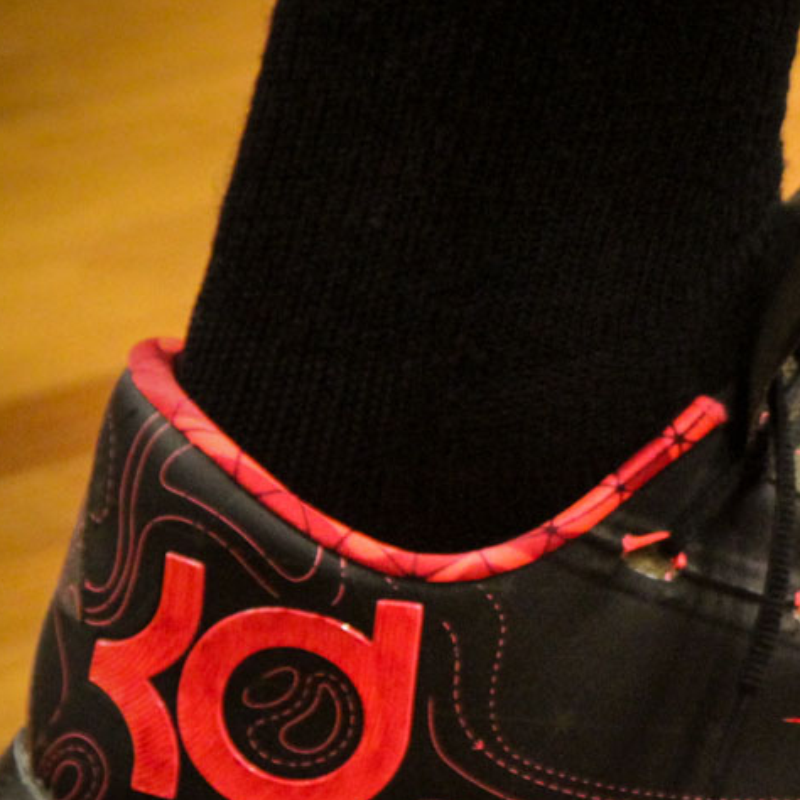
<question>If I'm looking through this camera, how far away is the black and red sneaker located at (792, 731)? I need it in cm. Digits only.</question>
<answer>59.9</answer>
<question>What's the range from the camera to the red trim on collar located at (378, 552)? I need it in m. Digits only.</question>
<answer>0.566</answer>
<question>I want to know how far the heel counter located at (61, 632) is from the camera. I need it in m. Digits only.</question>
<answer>0.588</answer>
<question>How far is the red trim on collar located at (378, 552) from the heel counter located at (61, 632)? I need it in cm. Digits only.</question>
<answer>6.9</answer>
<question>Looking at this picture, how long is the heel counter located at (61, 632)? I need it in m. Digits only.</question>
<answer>0.081</answer>
